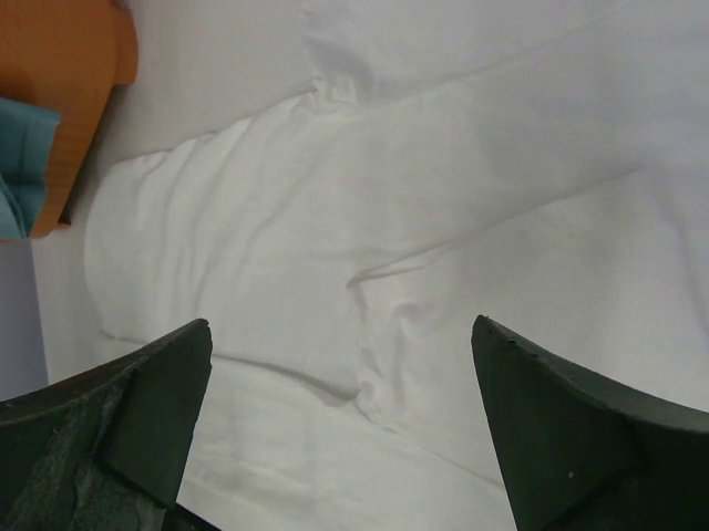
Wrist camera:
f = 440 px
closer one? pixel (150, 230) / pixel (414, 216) Pixel (414, 216)
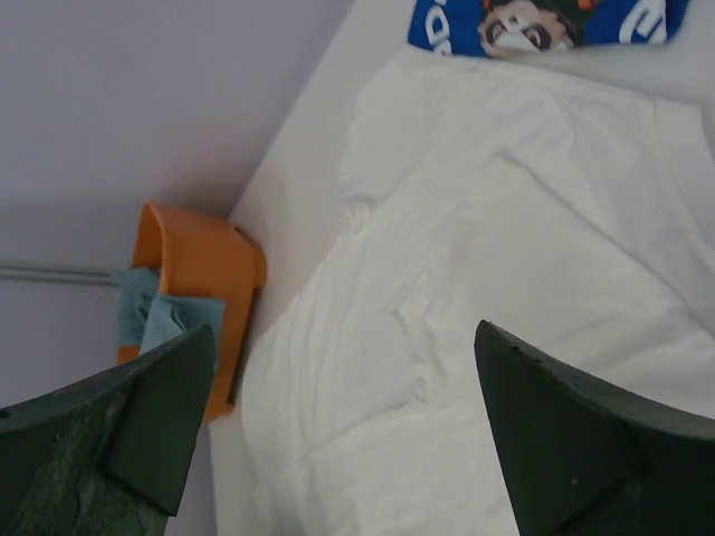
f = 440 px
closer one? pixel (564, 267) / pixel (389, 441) Pixel (564, 267)
